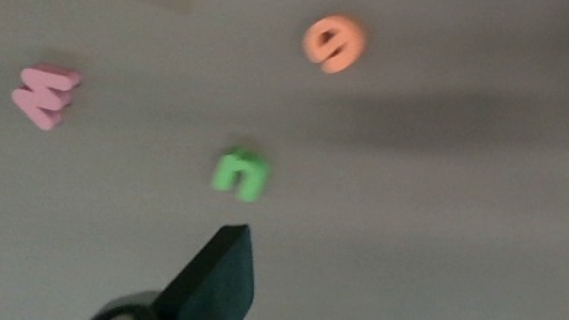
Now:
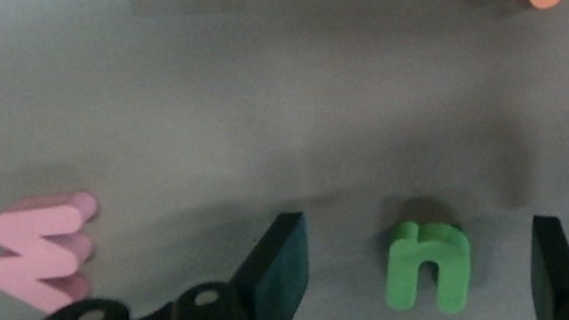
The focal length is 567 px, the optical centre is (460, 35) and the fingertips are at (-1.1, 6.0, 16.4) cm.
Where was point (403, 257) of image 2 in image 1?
[228, 163]
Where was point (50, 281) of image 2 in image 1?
[44, 110]
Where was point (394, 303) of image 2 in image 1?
[215, 185]
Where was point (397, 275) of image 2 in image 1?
[221, 171]
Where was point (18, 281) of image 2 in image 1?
[27, 104]
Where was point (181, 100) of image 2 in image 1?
[141, 44]
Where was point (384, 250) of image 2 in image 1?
[218, 156]
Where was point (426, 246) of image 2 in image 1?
[243, 163]
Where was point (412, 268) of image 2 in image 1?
[231, 170]
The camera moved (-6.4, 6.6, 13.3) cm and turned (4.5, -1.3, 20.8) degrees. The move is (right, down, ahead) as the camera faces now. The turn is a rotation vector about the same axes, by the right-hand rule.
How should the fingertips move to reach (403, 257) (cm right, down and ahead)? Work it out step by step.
Match in image 1: (228, 163)
Lens distortion: small
Without the rotation = (228, 163) rotated by (-4.5, 1.3, -20.8) degrees = (306, 282)
Parallax in x = 306 - 403 = -97 px
Pixels from centre = 306 - 460 = -154 px
Depth = (focal length * move right - pixels from centre * move ahead) / parallax = (567 * (-6.4) - (-154) * 13.3) / (-97) = (-3628.8 - (-2048.2)) / (-97) = -1580.6 / (-97) = 16.3 cm
Right of the camera = (x - centre x) * depth / focal length = (403 - 460) * 16.3 / 567 = -1.6 cm
Down from the camera = (y - centre y) * depth / focal length = (257 - 35) * 16.3 / 567 = 6.4 cm
From the fingertips = (right, down, depth) - fingertips = (-1.6, 6.4, 16.3) - (-1.1, 6.0, 16.4) = (-0.5, 0.4, -0.1) cm
Between the fingers? yes
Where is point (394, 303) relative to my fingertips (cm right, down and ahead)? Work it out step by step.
Match in image 1: (215, 185)
Lens distortion: small
Without the rotation = (215, 185) rotated by (-4.5, 1.3, -20.8) degrees = (301, 309)
Parallax in x = 301 - 394 = -93 px
Pixels from centre = 301 - 460 = -159 px
Depth = (focal length * move right - pixels from centre * move ahead) / parallax = (567 * (-6.4) - (-159) * 13.3) / (-93) = (-3628.8 - (-2114.7)) / (-93) = -1514.1 / (-93) = 16.3 cm
Right of the camera = (x - centre x) * depth / focal length = (394 - 460) * 16.3 / 567 = -1.9 cm
Down from the camera = (y - centre y) * depth / focal length = (303 - 35) * 16.3 / 567 = 7.7 cm
From the fingertips = (right, down, depth) - fingertips = (-1.9, 7.7, 16.3) - (-1.1, 6.0, 16.4) = (-0.8, 1.7, -0.1) cm
Between the fingers? maybe
